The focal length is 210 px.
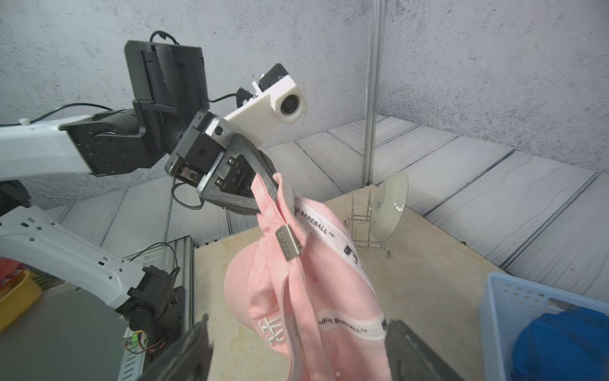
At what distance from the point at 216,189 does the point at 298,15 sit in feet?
1.847

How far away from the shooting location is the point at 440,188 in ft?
1.985

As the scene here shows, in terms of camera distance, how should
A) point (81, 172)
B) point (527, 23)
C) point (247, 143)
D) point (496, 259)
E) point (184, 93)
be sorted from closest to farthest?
point (247, 143)
point (184, 93)
point (81, 172)
point (527, 23)
point (496, 259)

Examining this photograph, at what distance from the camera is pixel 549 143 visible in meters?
0.396

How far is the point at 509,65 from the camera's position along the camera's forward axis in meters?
0.410

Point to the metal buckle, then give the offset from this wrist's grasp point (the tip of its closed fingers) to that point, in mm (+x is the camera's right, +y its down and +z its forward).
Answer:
(289, 242), offset (-8, -24, 57)

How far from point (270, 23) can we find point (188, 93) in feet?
1.403

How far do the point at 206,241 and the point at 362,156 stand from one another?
623 millimetres

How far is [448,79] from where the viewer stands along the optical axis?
51.1cm

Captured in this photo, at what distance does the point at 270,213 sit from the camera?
0.559 feet

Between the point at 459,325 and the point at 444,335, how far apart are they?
3.8cm

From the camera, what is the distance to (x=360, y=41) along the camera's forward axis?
639mm

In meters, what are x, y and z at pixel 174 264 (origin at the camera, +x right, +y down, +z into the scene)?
(-0.352, 0.161, 0.599)

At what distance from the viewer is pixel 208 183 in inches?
7.86

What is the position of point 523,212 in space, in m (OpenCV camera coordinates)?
(0.475, 0.018, 0.452)

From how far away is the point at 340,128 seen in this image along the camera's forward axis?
734 millimetres

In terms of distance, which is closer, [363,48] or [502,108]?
[502,108]
